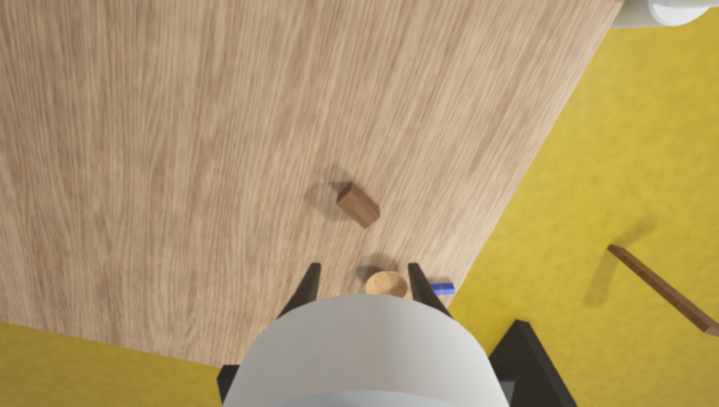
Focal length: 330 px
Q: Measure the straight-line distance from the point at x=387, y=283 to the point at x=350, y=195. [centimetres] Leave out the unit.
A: 21.4
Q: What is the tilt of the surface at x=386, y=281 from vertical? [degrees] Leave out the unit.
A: 90
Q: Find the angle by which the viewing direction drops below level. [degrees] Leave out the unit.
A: 64
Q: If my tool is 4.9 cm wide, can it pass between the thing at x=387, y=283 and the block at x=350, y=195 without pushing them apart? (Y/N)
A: Y.
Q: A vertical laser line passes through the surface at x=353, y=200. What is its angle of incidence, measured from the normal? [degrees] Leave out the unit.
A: 1
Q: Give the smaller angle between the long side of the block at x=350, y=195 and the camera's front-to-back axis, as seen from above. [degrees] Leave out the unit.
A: 46
